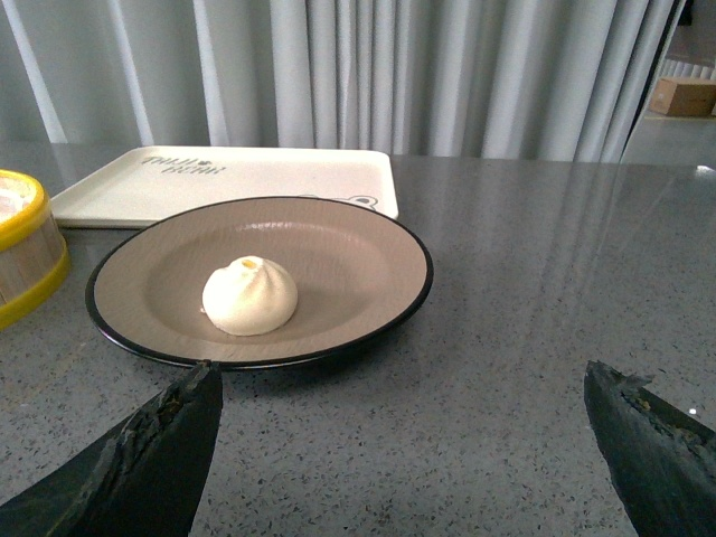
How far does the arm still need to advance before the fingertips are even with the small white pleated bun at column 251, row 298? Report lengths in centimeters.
14.2
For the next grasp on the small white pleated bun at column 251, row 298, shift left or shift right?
left
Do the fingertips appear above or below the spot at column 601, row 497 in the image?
above
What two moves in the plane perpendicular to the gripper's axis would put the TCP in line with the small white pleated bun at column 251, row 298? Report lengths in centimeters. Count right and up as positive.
-7.1, -7.3
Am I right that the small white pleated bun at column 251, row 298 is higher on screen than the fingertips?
yes
